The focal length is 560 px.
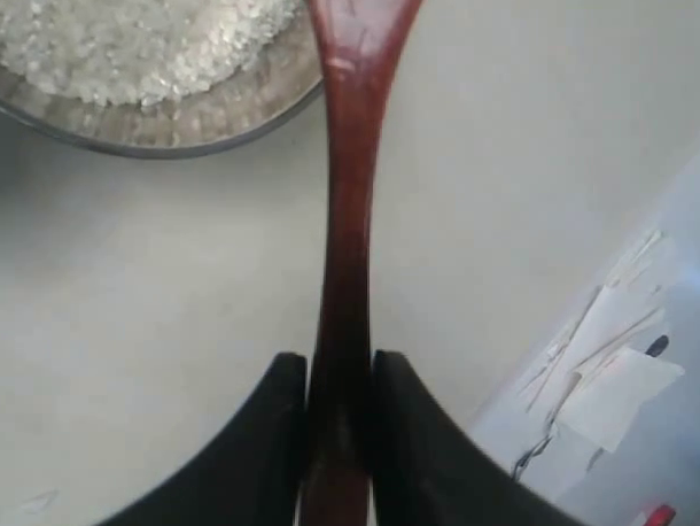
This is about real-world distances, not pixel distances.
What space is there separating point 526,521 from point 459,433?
0.024 m

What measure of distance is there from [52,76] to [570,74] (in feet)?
1.002

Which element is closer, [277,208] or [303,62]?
[303,62]

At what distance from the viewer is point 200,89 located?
0.178 meters

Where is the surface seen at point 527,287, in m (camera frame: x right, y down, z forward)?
(0.139, 0.019, 0.446)

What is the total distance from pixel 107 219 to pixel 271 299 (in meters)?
0.098

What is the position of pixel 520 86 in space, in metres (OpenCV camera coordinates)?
(0.100, -0.103, 0.331)

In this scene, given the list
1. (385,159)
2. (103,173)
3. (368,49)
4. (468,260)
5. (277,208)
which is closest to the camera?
(368,49)

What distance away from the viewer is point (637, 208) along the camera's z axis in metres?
0.490

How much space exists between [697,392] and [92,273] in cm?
94.6

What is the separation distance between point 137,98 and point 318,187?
122 mm

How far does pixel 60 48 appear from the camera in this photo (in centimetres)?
14.6

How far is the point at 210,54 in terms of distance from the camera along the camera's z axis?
174mm

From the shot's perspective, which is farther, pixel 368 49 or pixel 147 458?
pixel 147 458

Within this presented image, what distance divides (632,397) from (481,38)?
0.362 m

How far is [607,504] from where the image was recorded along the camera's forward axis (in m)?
0.914

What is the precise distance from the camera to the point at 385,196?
0.309 metres

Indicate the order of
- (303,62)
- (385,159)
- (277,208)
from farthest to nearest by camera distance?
(385,159)
(277,208)
(303,62)

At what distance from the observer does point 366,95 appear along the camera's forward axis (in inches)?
3.67

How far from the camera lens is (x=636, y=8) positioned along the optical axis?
361 millimetres

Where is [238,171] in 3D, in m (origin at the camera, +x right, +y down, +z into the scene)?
(-0.050, -0.040, 0.249)

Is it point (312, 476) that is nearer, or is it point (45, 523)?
point (312, 476)

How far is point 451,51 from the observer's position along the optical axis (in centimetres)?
28.8
